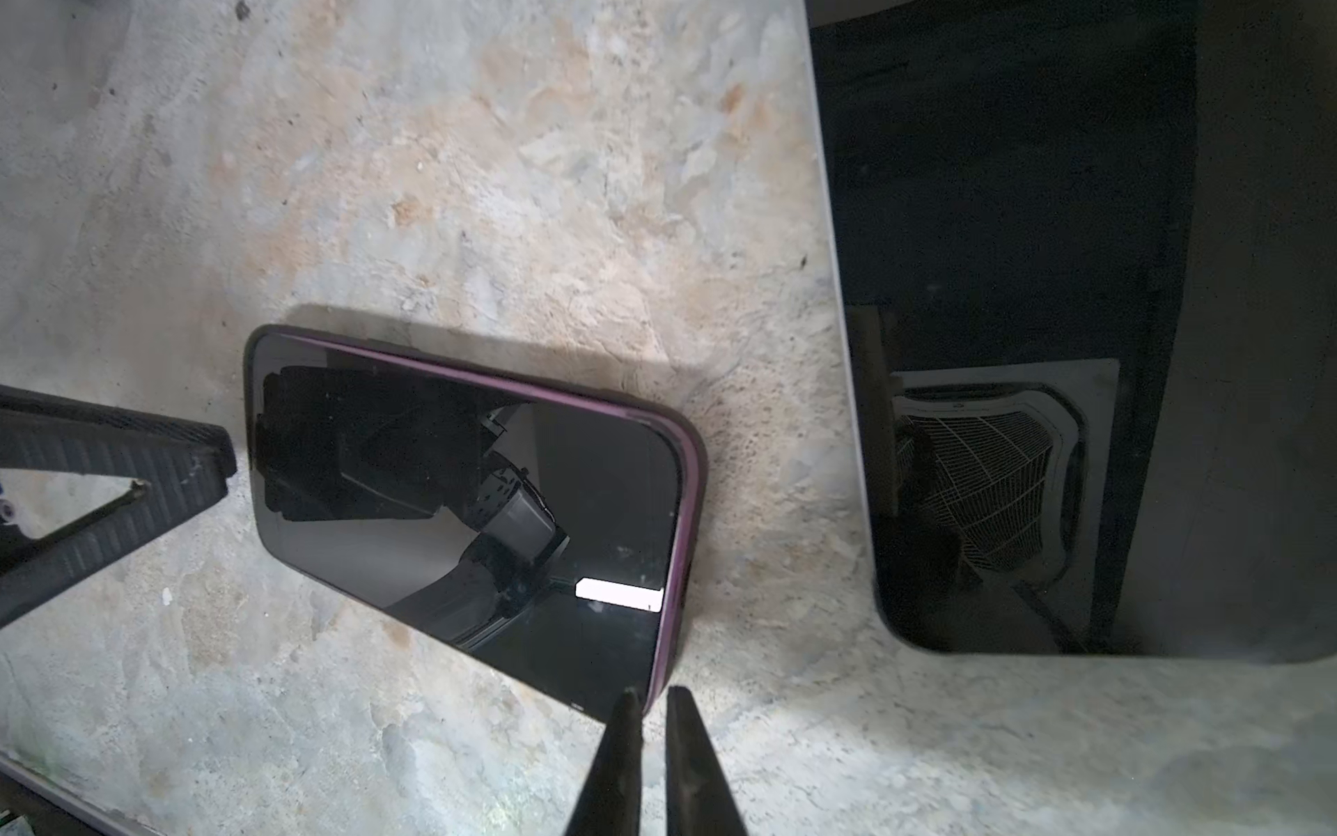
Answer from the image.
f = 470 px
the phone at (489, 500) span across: 0.074m
